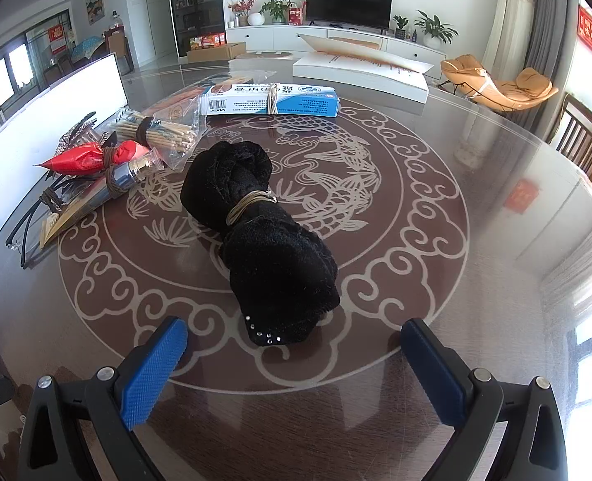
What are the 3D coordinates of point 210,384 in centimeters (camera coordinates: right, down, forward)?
(-3.8, 6.4, 9.5)

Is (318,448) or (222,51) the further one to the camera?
(222,51)

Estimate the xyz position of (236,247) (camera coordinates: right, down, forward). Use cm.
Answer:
(-2.2, 0.3, 9.2)

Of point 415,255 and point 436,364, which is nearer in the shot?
point 436,364

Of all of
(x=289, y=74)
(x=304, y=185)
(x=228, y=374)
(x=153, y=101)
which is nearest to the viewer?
(x=228, y=374)

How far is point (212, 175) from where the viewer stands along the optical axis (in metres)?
0.112

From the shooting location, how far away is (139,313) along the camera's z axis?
11.3cm

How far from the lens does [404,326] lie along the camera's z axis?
4.15 inches

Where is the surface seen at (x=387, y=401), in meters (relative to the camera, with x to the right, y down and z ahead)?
(0.041, 0.071, 0.091)

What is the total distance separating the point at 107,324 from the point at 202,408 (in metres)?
0.073

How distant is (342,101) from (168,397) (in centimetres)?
31.6

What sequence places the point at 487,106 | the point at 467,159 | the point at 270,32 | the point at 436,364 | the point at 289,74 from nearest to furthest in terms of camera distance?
the point at 436,364 → the point at 467,159 → the point at 289,74 → the point at 487,106 → the point at 270,32

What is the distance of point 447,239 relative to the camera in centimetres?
14.5

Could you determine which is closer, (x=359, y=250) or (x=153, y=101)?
(x=359, y=250)

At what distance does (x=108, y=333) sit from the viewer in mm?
104

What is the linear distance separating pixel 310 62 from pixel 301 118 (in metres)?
0.173

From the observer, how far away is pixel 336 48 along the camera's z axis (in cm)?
32.9

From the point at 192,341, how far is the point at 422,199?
6.73 inches

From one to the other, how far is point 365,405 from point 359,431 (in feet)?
0.040

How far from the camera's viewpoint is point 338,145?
0.203 metres

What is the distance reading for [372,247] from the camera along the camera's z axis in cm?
14.0

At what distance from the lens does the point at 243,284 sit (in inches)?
3.80

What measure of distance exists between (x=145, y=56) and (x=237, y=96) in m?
4.891
